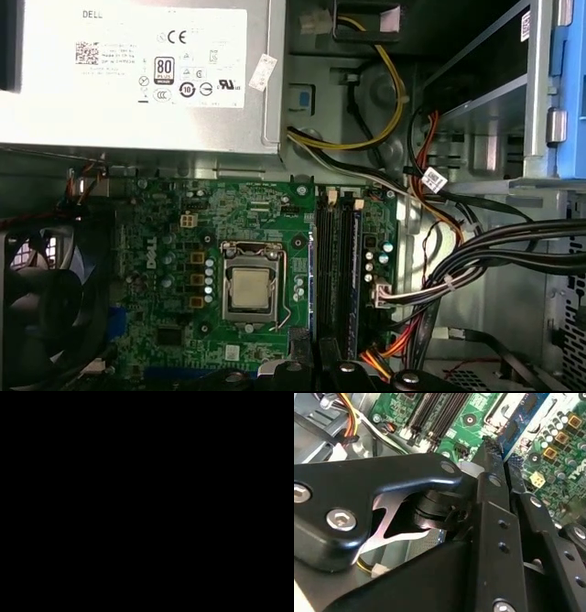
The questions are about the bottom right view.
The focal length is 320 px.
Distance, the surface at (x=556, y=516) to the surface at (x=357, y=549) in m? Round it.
roughly 0.30 m
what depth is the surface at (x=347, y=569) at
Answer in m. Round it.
roughly 0.08 m
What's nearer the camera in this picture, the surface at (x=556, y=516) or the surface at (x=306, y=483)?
the surface at (x=306, y=483)
